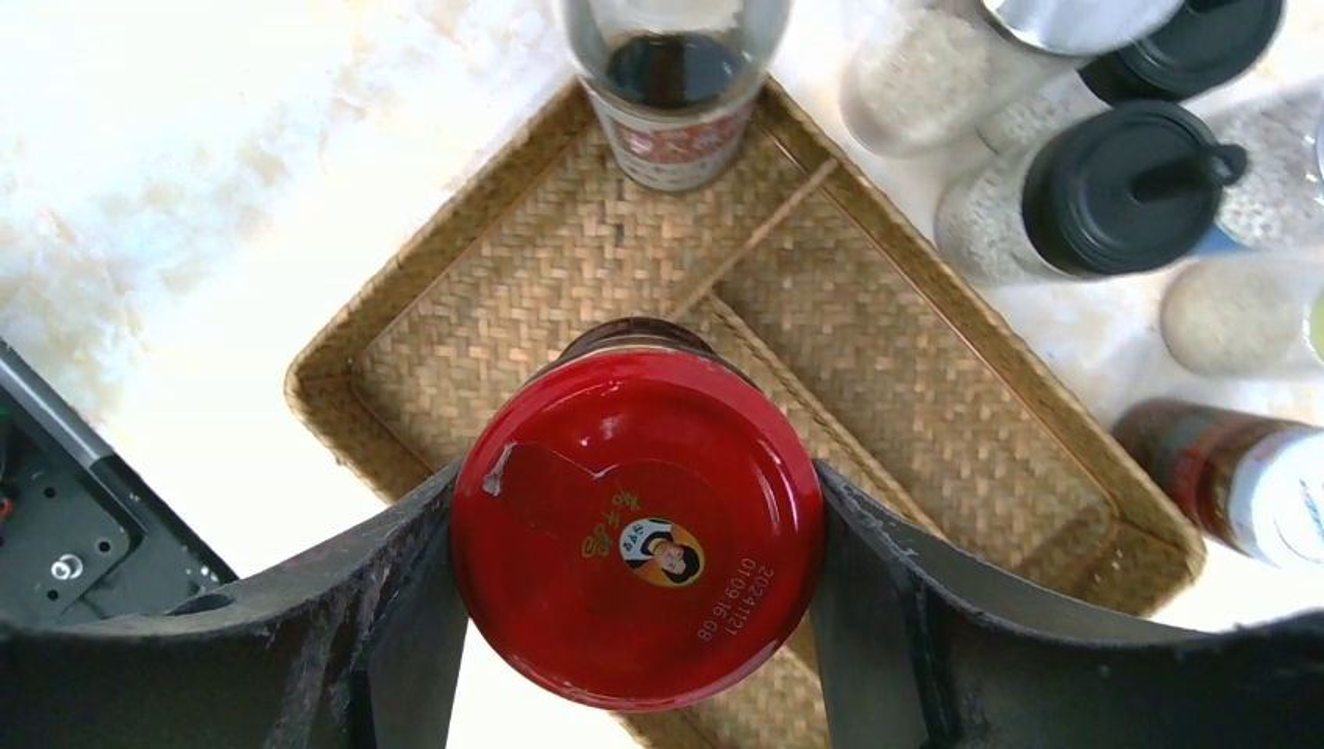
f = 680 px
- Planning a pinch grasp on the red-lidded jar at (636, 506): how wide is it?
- 0.064 m
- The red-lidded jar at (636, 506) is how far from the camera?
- 0.113 m
